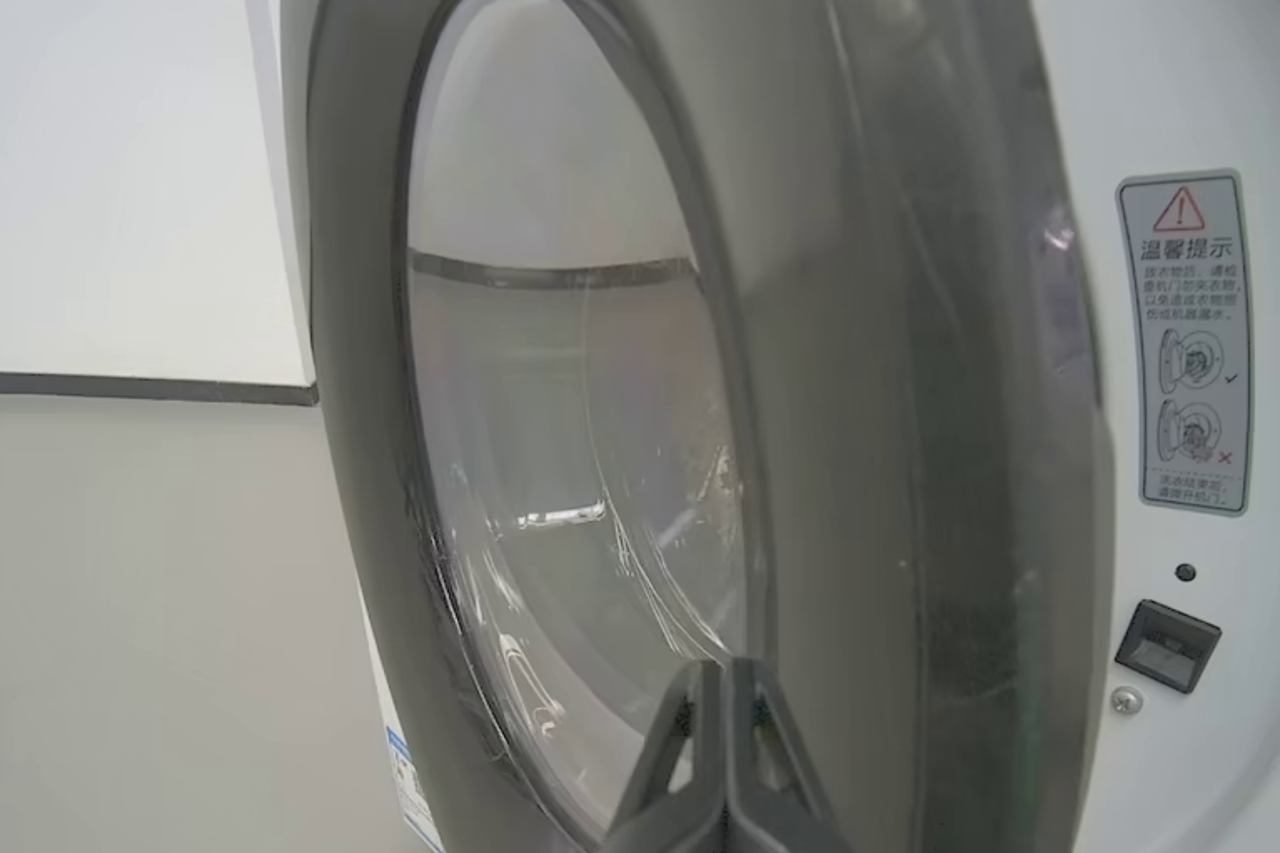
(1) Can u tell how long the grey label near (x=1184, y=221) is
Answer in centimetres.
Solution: roughly 8.1 centimetres
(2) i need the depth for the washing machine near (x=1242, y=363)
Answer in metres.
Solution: roughly 0.191 metres
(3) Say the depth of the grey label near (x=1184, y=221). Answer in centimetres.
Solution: roughly 19.0 centimetres
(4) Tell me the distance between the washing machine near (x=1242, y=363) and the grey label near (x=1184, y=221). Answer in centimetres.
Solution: roughly 3.6 centimetres
